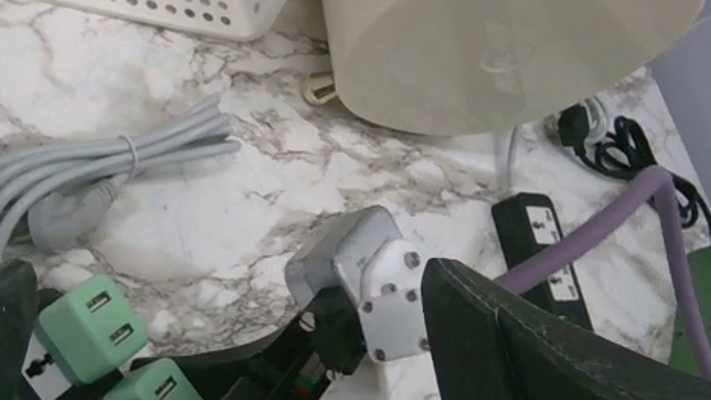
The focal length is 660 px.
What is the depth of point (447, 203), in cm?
56.6
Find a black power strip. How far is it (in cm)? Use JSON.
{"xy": [530, 229], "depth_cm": 56.2}
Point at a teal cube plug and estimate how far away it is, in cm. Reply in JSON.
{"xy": [89, 329], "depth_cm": 29.2}
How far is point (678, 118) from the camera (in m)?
0.90
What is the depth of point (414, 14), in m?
0.40
